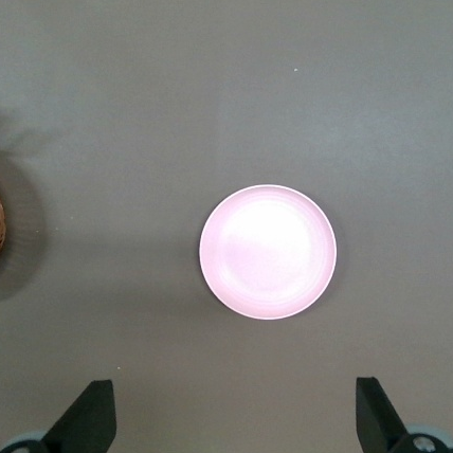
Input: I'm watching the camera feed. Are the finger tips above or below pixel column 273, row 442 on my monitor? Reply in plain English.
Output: In the image, the finger tips are above pixel column 273, row 442.
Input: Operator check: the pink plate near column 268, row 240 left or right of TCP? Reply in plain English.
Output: To bring the tool in line with the pink plate near column 268, row 240, nudge it right.
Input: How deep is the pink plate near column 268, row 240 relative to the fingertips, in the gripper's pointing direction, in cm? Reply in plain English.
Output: Moving straight along its axis, the tool tip reaches the level of the pink plate near column 268, row 240 after 44.2 centimeters.
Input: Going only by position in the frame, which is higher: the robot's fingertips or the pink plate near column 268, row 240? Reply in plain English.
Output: In the frame, the pink plate near column 268, row 240 appears higher than the robot's fingertips.
